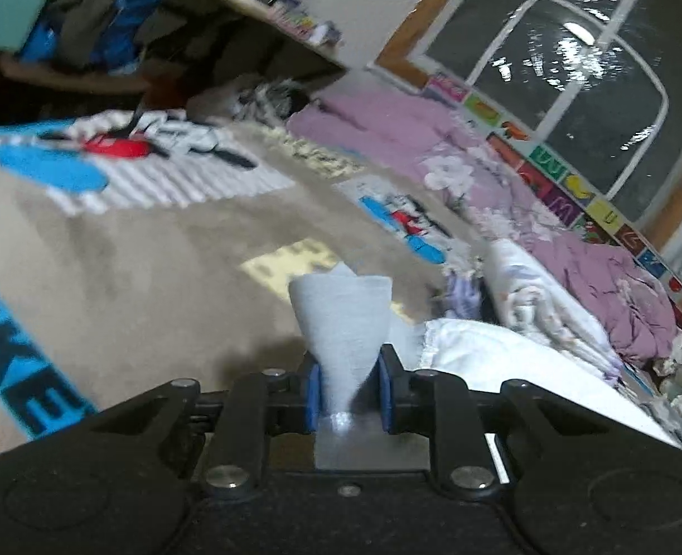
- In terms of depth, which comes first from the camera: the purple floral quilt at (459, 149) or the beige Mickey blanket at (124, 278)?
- The beige Mickey blanket.
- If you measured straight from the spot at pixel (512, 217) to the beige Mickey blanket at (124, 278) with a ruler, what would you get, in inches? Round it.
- Around 52 in.
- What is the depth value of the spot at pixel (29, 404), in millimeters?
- Around 119 mm.
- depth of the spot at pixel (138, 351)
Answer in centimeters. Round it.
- Around 18 cm.
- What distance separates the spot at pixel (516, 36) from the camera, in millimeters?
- Around 1392 mm.
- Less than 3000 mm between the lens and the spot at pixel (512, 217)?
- Yep.
